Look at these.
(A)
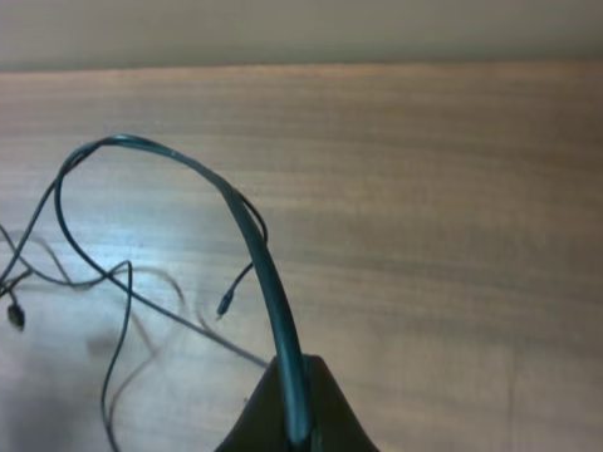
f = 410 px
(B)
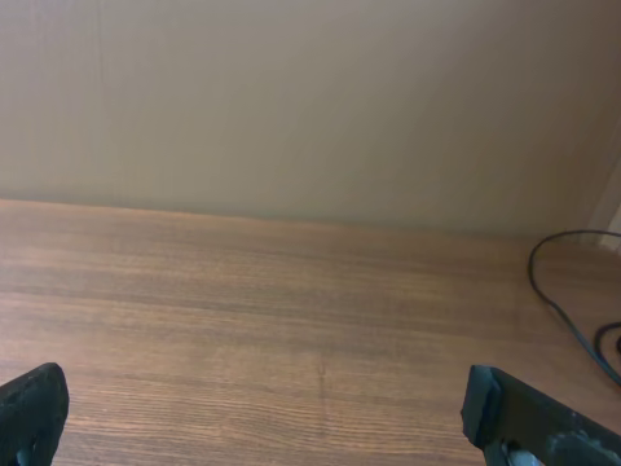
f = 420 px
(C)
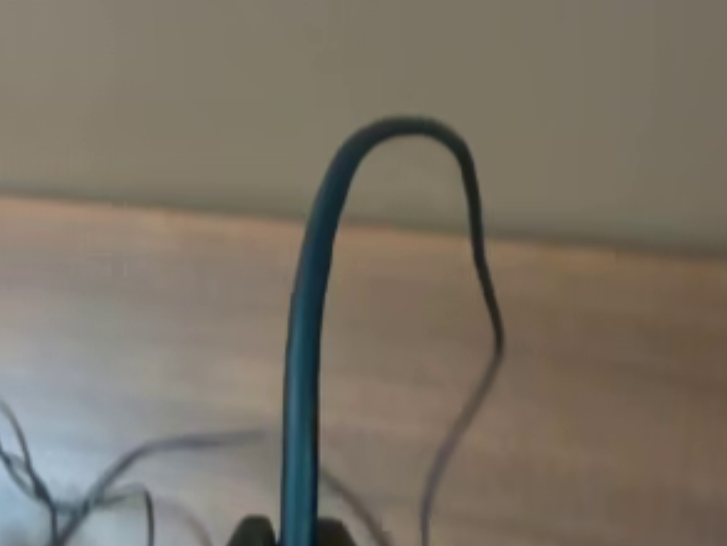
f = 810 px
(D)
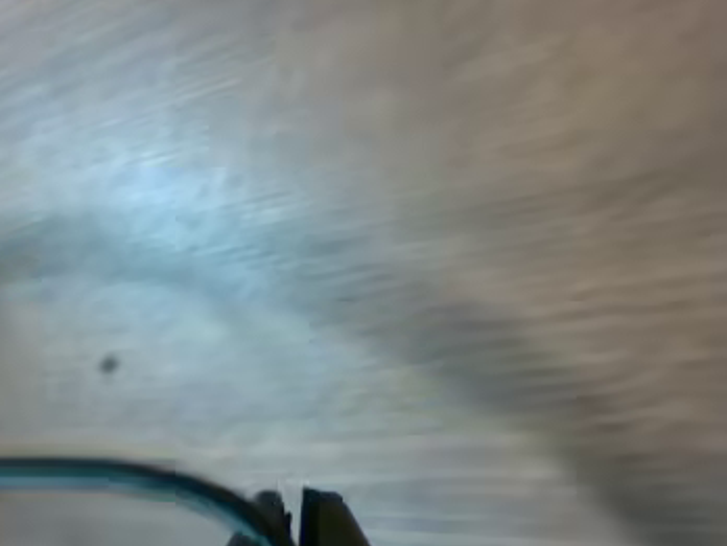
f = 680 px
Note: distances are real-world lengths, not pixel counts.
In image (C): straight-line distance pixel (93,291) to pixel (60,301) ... 1 inch
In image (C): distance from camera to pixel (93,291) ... 26 inches
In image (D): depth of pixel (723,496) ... 5 inches
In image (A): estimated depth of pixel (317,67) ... 18 inches
